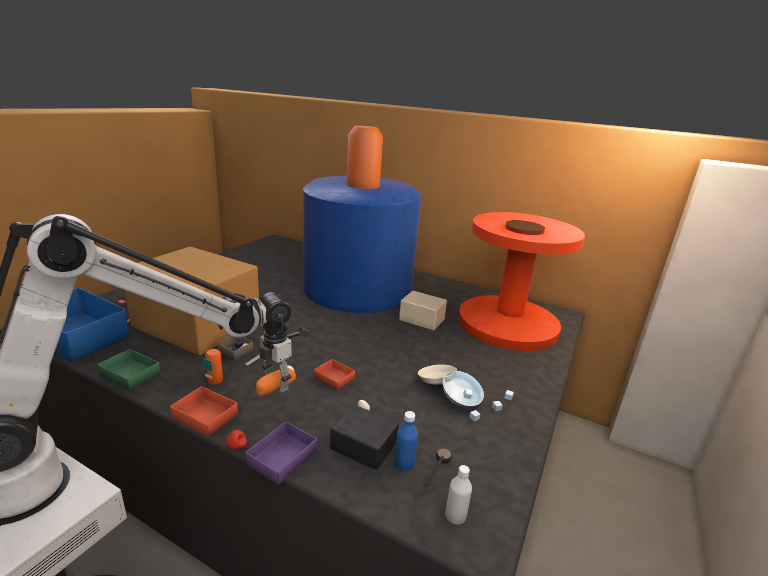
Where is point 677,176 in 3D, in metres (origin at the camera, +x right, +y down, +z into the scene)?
(1.416, -0.538, 2.188)

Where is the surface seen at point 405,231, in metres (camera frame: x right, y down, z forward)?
(0.111, -0.291, 2.332)

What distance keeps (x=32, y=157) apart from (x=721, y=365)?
3.742 m

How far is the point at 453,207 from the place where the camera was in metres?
2.769

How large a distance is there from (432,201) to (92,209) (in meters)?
2.108

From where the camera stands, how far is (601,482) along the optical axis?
236.6cm

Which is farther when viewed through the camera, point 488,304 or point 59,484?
point 488,304

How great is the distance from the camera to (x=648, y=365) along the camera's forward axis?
2.405 m

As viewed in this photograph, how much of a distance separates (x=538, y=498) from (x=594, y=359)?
0.892 metres

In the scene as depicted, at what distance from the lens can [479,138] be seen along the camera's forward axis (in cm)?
256.2

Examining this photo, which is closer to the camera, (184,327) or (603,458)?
(184,327)

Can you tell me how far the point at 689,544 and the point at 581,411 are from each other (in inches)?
34.19

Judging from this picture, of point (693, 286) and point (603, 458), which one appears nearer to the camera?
point (693, 286)

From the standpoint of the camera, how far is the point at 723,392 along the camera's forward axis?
7.477ft

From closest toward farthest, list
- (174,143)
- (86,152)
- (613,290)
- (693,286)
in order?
(693,286) < (613,290) < (86,152) < (174,143)

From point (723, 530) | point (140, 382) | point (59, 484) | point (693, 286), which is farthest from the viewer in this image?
point (693, 286)

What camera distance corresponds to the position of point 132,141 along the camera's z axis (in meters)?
2.927

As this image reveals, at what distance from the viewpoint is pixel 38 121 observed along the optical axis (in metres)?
2.440

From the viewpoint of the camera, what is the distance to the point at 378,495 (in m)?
1.341

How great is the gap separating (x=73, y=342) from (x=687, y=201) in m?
2.795

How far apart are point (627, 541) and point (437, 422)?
46.94 inches

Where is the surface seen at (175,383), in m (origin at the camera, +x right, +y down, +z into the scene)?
(-0.808, 0.370, 1.757)

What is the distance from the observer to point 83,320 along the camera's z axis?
2.100 meters
